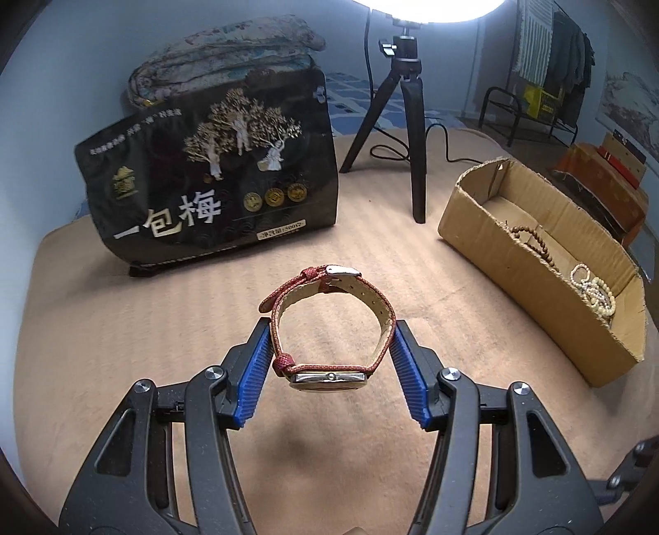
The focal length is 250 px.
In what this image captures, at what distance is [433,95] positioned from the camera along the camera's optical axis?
1.482 meters

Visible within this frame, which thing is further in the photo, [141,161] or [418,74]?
[418,74]

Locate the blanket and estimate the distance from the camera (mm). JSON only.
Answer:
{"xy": [165, 329], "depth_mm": 175}

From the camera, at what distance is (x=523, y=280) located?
16.7cm

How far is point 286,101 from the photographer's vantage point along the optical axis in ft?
0.561

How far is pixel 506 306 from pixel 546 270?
0.195ft

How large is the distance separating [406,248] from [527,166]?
1563 mm

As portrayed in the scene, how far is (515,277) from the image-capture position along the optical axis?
0.173 meters

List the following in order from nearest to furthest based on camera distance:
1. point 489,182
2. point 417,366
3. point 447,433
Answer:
1. point 447,433
2. point 417,366
3. point 489,182

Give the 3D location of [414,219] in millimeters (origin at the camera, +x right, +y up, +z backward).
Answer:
(92, 43, -266)

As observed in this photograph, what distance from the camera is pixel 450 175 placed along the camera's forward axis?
1.109 ft

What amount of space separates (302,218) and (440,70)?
190.8 centimetres

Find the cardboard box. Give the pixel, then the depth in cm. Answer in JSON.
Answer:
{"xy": [515, 264], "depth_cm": 16.6}

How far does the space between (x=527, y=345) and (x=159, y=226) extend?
33.9 centimetres

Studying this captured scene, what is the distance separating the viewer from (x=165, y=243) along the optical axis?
197 millimetres

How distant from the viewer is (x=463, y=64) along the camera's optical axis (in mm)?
1296

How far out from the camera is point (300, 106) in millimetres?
177

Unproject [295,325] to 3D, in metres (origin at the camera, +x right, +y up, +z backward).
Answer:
(-0.026, -0.049, -0.184)

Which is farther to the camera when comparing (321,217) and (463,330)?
(321,217)
